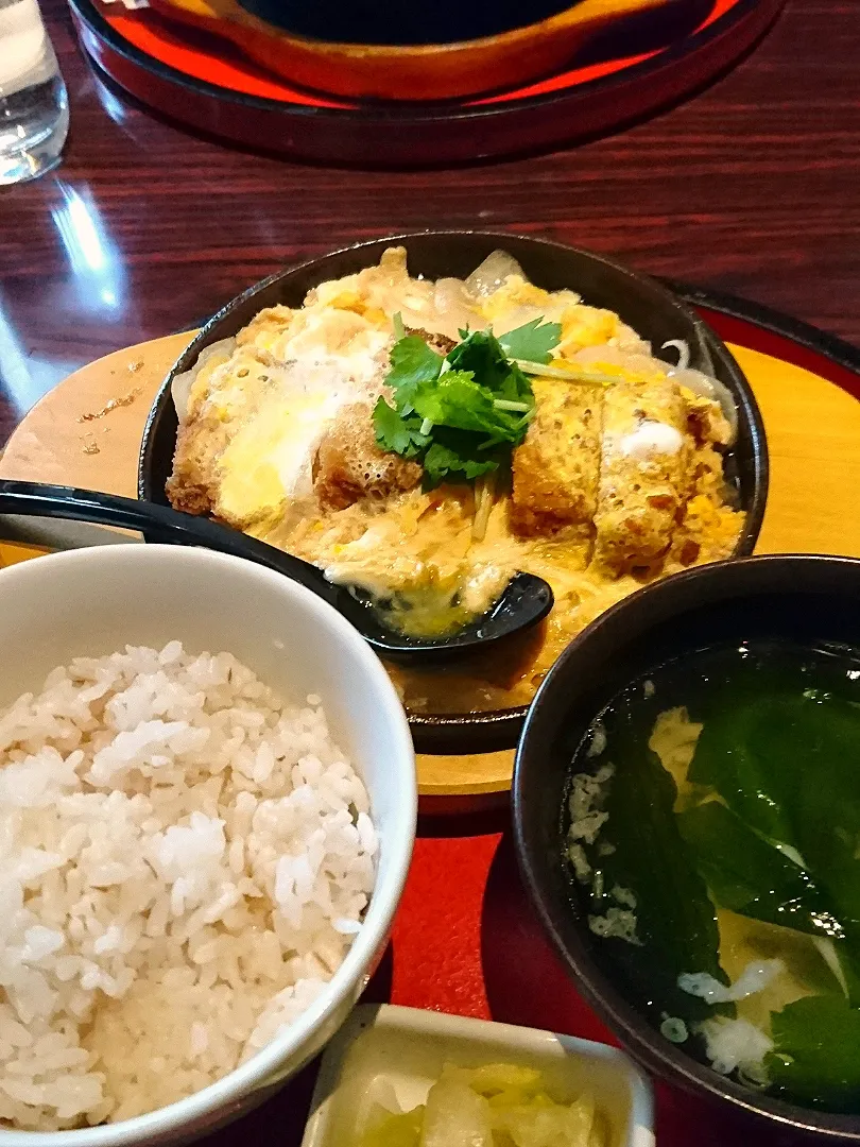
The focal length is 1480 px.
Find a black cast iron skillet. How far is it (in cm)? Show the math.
Location: (550, 276)
Opposite edges: (170, 373), (753, 396)
Size in pixels = √((753 - 170)² + (396 - 373)²) = 583 px
Real size ≈ 18.7 cm
Distance = focal length × real size / size in pixels = 1480 × 18.7 / 583 = 47.5 cm
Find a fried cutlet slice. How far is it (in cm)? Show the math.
Location: (640, 473)
Opposite edges: (626, 571), (651, 378)
Size in pixels = √((651 - 626)² + (571 - 378)²) = 195 px
Real size ≈ 5.6 cm
Distance = focal length × real size / size in pixels = 1480 × 5.6 / 195 = 42.5 cm
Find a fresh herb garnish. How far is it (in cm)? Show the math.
Location: (461, 399)
Opposite edges: (385, 449), (560, 328)
Size in pixels = √((560 - 385)² + (449 - 328)²) = 213 px
Real size ≈ 6.3 cm
Distance = focal length × real size / size in pixels = 1480 × 6.3 / 213 = 43.8 cm
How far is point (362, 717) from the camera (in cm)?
34.2
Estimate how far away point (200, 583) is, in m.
0.353
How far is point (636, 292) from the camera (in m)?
0.478
